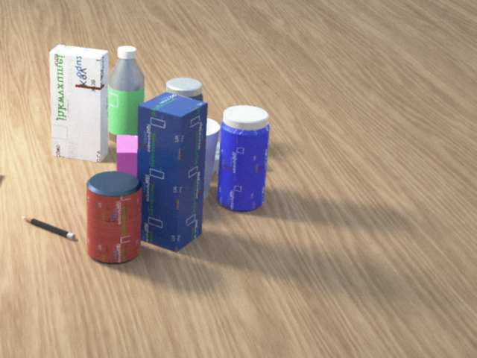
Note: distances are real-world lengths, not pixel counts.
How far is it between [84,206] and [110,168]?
146 mm

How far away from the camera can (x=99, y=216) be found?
1.291m

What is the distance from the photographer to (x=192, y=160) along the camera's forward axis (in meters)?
1.333

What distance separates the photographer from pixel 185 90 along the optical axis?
160.4 centimetres

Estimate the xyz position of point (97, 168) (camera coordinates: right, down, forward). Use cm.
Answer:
(-23.3, -1.8, 159.9)

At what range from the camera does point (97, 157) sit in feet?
5.301

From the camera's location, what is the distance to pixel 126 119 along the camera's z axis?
167.5cm

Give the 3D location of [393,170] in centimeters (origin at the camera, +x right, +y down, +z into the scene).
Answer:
(26.5, -1.5, 166.1)

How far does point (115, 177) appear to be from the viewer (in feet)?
4.317

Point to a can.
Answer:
(113, 217)

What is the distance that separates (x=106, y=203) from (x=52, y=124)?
375mm

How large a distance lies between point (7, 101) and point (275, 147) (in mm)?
526

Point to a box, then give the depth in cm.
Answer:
[79, 103], 158.1 cm

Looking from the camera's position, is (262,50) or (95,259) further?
(262,50)

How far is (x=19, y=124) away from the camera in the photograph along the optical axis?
174.5 centimetres

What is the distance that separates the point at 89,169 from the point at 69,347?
0.498 metres

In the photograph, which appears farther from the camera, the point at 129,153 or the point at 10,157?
the point at 10,157

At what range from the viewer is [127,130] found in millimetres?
1684

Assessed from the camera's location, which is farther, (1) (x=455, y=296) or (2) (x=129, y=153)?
(2) (x=129, y=153)
